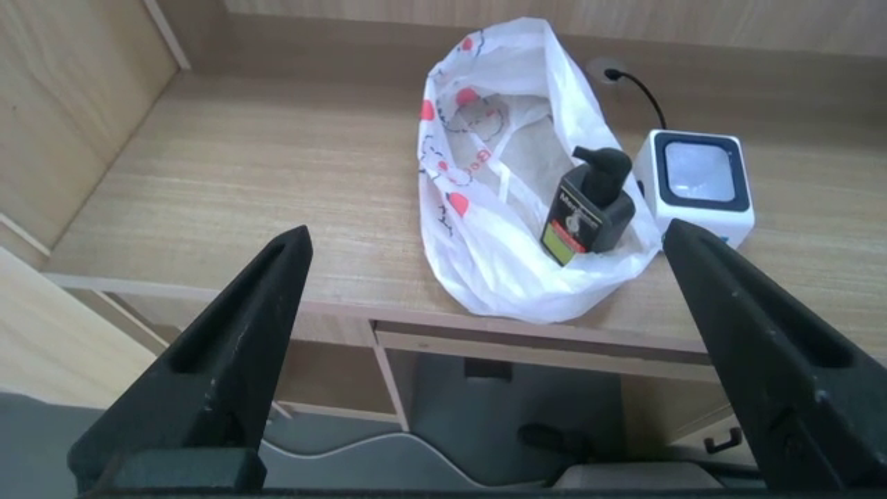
How wide is the bottle, so I know how far to open the claw? A rough figure will do.
65 millimeters

How far is the bag from where the picture was taken? A rough figure will do.
560 millimeters

What's the range from the camera to the bottle? A rough figure will do.
374 millimeters

Taking depth into account, what's the distance between the bottle @ column 592, row 207 and the bag @ column 509, row 104? A rough figure will do.
241 millimeters

